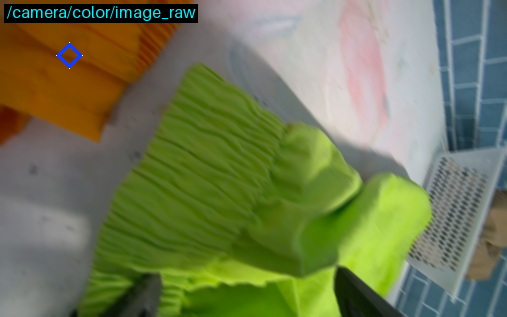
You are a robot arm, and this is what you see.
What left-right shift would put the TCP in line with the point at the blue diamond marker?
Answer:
I'd say 6.1 cm left.
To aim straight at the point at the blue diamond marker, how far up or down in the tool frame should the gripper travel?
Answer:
I'd say 9.4 cm up.
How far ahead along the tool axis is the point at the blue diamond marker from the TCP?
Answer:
It's 1.1 cm.
